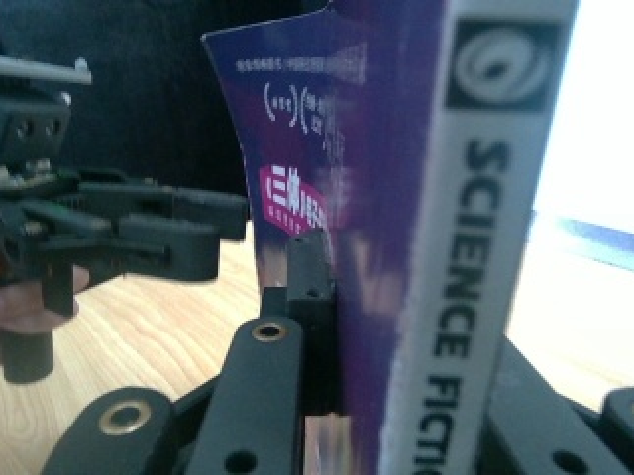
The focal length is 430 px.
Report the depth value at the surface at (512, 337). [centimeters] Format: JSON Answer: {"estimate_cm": 36.6}
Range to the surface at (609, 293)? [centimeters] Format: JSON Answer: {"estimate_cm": 40.8}
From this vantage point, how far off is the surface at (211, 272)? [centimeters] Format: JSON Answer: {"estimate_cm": 17.5}
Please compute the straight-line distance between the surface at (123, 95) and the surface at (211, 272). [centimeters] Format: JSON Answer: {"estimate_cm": 110.9}
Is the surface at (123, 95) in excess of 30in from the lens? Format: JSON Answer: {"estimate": true}
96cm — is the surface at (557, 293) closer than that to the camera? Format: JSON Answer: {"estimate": true}
